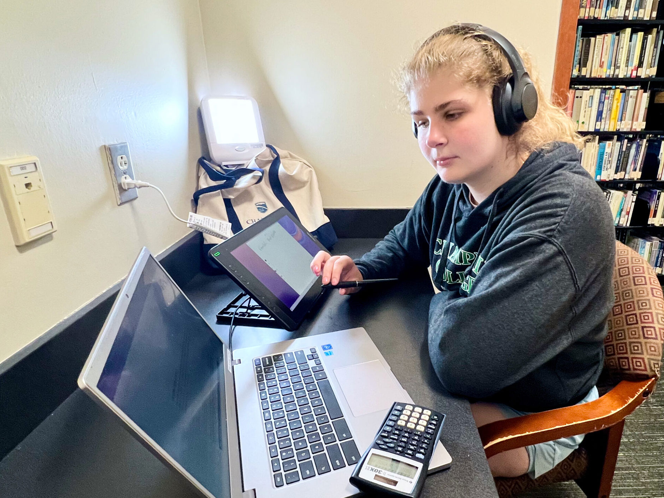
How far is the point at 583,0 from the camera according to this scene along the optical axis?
2.07 metres

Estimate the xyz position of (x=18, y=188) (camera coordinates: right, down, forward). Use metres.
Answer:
(-0.43, -0.08, 0.57)

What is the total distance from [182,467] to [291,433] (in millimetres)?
175

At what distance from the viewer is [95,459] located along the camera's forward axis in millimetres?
518

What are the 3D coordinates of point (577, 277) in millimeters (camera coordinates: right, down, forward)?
(379, 43, 611)

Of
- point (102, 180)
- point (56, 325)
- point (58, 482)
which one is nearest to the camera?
point (58, 482)

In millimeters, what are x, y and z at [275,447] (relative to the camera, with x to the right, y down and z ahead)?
(-71, 251, 508)

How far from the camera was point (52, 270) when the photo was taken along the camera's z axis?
63cm

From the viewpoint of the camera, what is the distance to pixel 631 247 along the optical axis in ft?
8.27

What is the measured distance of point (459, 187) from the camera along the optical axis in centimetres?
90

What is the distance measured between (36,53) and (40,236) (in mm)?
278

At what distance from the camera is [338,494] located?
0.45 m

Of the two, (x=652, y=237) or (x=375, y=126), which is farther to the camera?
(x=652, y=237)

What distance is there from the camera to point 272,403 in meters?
0.58

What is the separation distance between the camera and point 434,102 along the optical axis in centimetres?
71

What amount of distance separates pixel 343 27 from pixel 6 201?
1.07 meters

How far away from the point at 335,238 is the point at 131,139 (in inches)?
26.5

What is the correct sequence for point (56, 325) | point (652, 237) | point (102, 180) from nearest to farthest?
point (56, 325), point (102, 180), point (652, 237)

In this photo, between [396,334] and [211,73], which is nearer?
[396,334]

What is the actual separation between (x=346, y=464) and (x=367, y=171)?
3.50 feet

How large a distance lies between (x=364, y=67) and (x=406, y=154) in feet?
1.03

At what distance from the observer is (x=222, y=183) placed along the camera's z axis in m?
1.20

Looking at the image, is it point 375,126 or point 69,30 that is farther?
point 375,126
